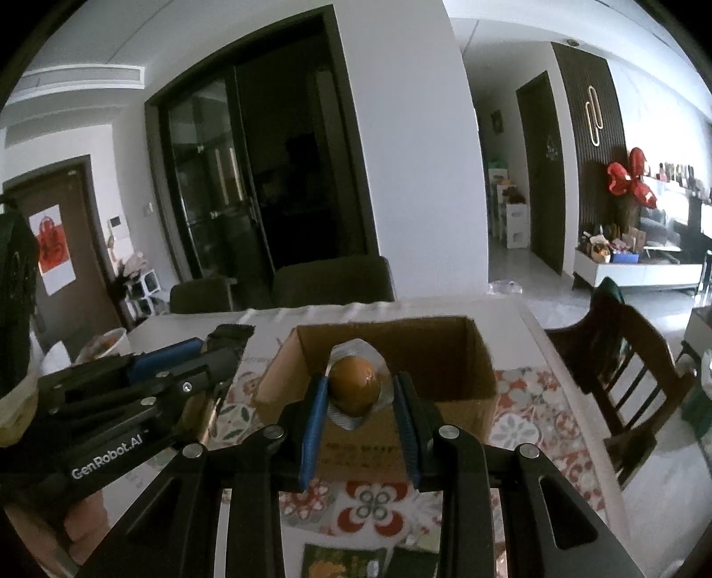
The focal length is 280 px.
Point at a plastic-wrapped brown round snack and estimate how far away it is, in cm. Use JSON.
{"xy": [354, 382], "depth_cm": 11.3}
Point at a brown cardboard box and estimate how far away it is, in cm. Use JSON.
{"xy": [443, 354], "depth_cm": 34.7}
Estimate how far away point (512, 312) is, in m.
0.576
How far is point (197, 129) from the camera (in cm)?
135.8
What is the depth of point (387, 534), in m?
0.223
